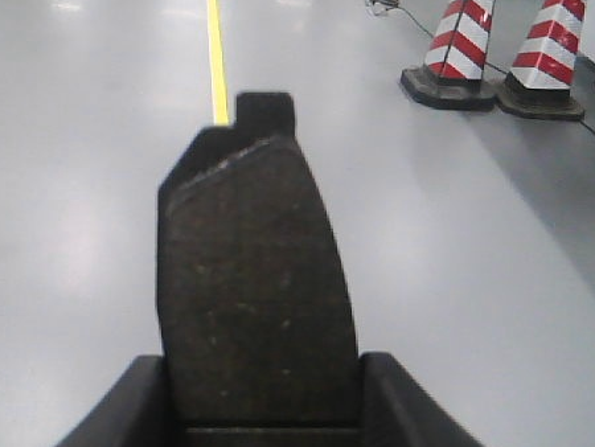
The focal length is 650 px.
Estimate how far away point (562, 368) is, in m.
1.561
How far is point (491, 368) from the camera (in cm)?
153.1
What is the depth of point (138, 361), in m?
0.127
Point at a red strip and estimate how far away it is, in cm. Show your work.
Position in the image: (546, 64)
Edge pixels: (517, 55), (573, 75)
Span in pixels = sqrt((573 - 517)**2 + (75 - 55)**2) = 59 px
Actual span ~ 24.1 cm
Distance from the camera = focal length * actual span / span in pixels = 650 * 24.1 / 59 = 265.5 cm
